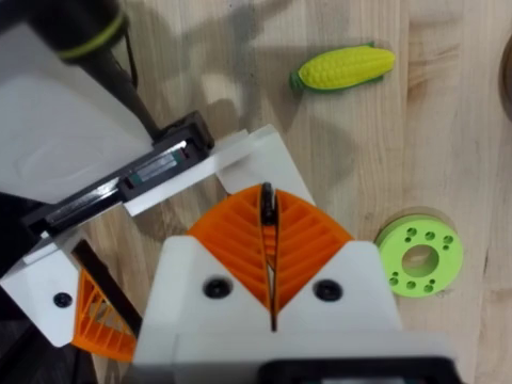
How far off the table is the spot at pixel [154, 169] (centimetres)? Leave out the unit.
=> 19
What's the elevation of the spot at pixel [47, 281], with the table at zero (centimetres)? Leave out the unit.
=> 19
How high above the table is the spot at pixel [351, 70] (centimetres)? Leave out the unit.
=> 3
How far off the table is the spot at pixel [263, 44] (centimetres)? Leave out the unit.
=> 0
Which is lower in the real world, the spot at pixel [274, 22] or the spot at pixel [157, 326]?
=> spot at pixel [274, 22]
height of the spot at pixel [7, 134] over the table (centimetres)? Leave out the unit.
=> 25
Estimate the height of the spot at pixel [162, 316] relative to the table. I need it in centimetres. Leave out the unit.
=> 29
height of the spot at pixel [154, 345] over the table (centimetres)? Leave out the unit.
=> 30
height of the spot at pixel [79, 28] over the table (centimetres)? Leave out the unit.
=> 28
